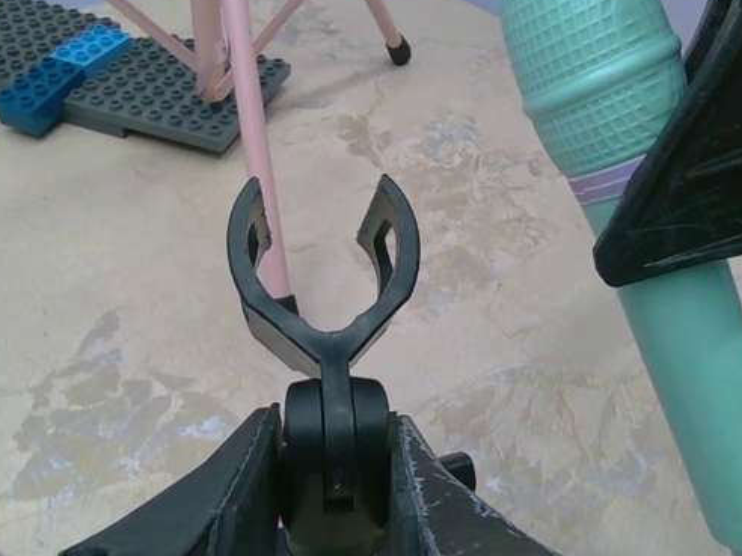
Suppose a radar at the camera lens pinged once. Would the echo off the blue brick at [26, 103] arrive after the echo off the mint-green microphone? yes
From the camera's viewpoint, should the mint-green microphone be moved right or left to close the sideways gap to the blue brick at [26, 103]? left
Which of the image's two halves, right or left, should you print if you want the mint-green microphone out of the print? left
